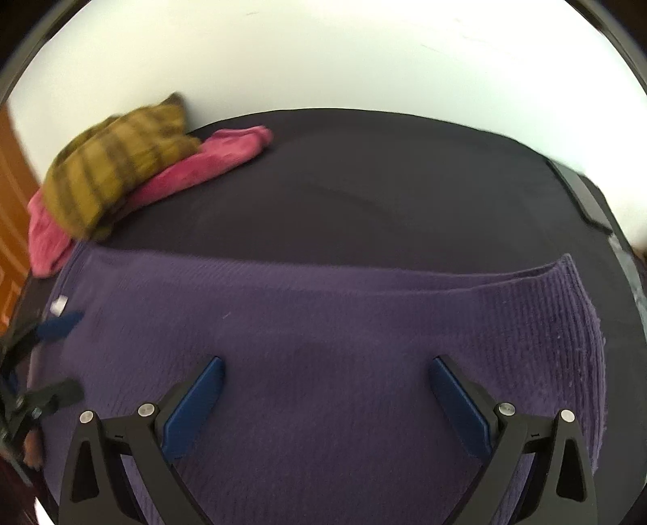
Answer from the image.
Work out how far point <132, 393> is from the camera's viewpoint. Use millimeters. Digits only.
99
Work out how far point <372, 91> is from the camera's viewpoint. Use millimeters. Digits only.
298
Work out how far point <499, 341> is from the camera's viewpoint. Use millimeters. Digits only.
108
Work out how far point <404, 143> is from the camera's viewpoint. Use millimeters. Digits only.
233
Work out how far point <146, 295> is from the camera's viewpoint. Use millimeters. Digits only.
141
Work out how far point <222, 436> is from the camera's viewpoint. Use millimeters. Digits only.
90
